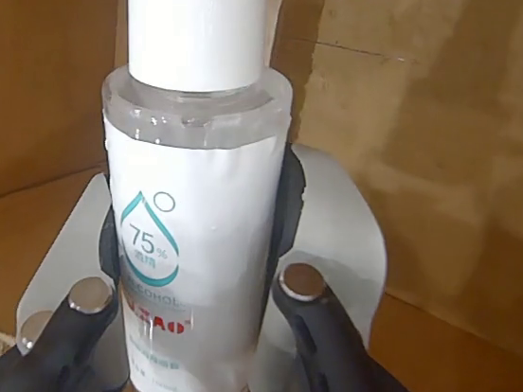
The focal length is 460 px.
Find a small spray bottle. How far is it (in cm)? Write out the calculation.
Location: (194, 114)
Endpoints: (105, 80), (289, 105)
Span in pixels = sqrt((289 - 105)**2 + (105 - 80)**2) = 186 px
Real span ~ 3.9 cm
Distance from the camera = focal length * real span / span in pixels = 460 * 3.9 / 186 = 9.6 cm
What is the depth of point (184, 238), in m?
0.099
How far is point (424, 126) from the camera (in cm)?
18.8
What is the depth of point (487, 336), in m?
0.196
